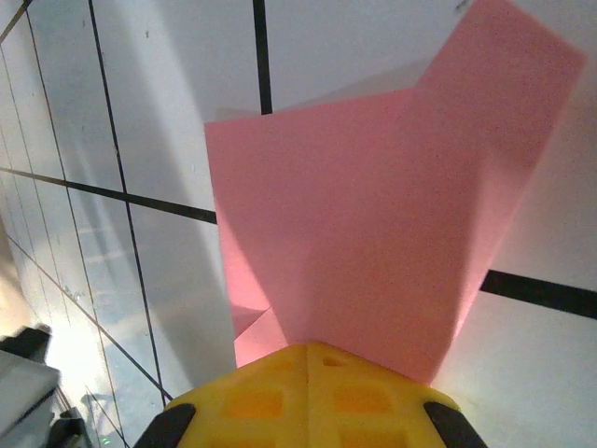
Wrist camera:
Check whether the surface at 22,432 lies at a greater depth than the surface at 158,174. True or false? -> false
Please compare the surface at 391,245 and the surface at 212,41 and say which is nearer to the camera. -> surface at 391,245
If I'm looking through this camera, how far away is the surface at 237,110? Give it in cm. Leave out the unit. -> 9.3
